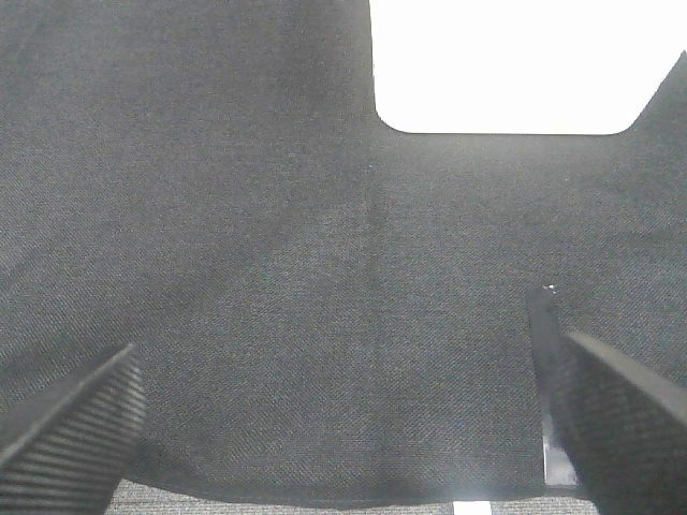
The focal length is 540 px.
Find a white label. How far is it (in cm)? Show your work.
Location: (526, 67)
Endpoints: (374, 67), (671, 67)
Span in the image = 671 - 374 = 297 px
Physical span: about 21.0 cm
Distance from the camera = focal length * physical span / span in the image = 540 * 21.0 / 297 = 38.2 cm
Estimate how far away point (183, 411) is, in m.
0.320
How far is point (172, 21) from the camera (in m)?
0.557
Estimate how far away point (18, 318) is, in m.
0.354
